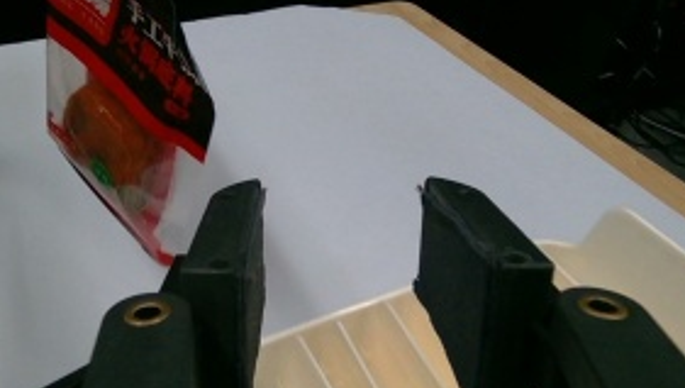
(1) Distance from camera to the tray @ x=661, y=259: does it exceed 50 centimetres?
a. Yes
b. No
Solution: b
(2) Which would the camera see as farther away: the spot at x=232, y=252 or the spot at x=396, y=350?
a. the spot at x=232, y=252
b. the spot at x=396, y=350
Solution: b
(3) Verify: the spot at x=649, y=30 has smaller depth from the camera than the spot at x=581, y=206.
a. No
b. Yes
Solution: a
